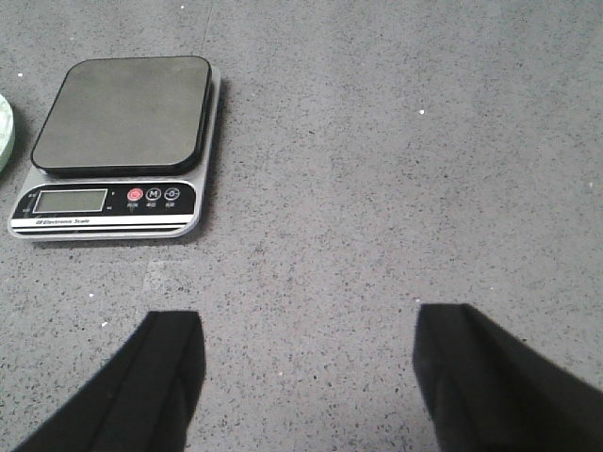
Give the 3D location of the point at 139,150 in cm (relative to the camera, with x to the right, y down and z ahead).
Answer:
(-12.9, -5.3, 37.8)

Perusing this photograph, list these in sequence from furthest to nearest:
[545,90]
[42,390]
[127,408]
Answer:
1. [545,90]
2. [42,390]
3. [127,408]

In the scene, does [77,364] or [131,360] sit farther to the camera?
[77,364]

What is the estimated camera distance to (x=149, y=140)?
1.258ft

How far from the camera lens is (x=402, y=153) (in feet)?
1.355

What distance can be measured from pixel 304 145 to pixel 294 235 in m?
0.099

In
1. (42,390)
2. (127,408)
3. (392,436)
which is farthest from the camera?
(42,390)

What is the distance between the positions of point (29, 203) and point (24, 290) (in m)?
0.068

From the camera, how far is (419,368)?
0.106 metres

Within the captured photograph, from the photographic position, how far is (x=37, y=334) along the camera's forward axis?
0.326 m

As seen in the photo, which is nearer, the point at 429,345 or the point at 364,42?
the point at 429,345

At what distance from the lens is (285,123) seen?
441mm

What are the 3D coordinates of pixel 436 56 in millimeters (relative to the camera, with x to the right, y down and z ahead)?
(146, -167, 493)

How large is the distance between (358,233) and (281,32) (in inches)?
11.23

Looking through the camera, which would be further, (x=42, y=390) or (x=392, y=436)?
(x=42, y=390)

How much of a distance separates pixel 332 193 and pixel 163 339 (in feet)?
0.976

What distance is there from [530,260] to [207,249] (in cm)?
24.3

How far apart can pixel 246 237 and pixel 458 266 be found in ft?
0.531

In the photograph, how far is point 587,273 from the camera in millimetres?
336

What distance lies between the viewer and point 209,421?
28.7 cm

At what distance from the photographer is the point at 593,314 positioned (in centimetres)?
31.8

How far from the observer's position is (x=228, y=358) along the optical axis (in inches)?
12.20

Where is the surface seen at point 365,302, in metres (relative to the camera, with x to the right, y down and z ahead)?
(0.047, 0.062, 0.329)
